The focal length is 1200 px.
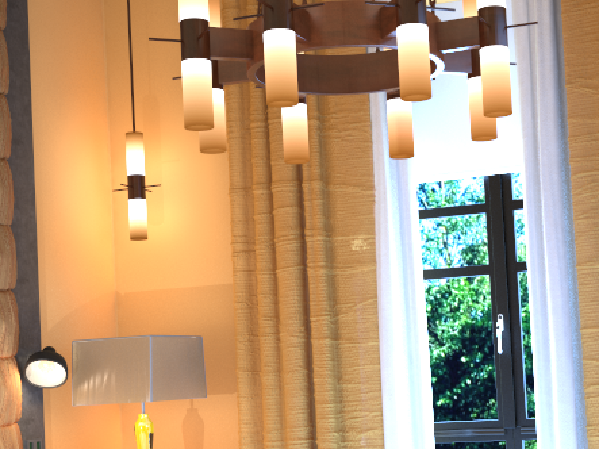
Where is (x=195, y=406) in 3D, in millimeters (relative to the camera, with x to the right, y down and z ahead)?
(-521, 915, 6046)

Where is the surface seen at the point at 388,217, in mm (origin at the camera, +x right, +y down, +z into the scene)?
(413, -34, 5540)

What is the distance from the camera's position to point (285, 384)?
5.60 meters

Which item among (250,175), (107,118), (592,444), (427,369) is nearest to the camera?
(592,444)

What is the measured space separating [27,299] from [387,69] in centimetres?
232

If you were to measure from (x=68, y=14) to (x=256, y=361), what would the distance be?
1992 millimetres

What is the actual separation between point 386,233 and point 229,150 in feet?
2.95

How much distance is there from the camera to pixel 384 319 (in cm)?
549

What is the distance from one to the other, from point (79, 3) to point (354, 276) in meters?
2.06

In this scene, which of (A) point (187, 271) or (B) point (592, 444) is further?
(A) point (187, 271)

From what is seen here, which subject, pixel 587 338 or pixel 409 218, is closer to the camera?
pixel 587 338

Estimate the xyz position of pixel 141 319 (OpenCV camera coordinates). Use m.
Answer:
(-0.81, 0.49, 6.23)

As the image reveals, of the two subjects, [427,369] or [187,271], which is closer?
[427,369]

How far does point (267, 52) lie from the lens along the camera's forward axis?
332 centimetres

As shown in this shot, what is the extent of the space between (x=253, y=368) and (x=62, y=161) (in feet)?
4.54

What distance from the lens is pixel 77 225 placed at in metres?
6.07

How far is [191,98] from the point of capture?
140 inches

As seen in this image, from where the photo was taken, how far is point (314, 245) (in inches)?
222

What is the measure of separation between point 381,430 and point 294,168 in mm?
1303

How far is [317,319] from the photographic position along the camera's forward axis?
18.3 ft

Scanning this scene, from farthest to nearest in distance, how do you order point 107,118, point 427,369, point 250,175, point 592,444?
point 107,118 → point 250,175 → point 427,369 → point 592,444

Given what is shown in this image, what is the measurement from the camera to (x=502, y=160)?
18.8 feet

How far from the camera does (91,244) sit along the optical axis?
20.2 ft
